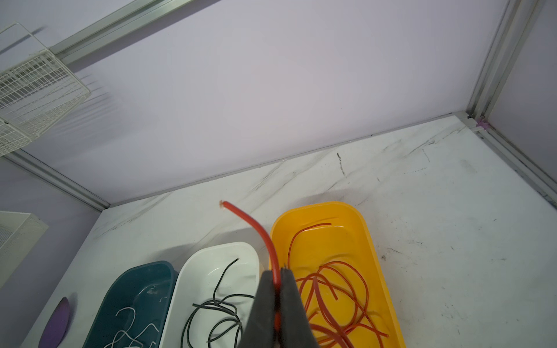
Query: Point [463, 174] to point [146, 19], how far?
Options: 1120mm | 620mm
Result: 620mm
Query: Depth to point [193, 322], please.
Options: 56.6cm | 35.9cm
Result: 35.9cm
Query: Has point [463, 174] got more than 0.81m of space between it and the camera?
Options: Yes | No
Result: No
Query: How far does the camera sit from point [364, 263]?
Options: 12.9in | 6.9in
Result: 12.9in
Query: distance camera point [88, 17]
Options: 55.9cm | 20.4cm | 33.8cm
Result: 33.8cm
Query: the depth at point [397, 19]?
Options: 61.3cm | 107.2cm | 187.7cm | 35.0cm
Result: 35.0cm
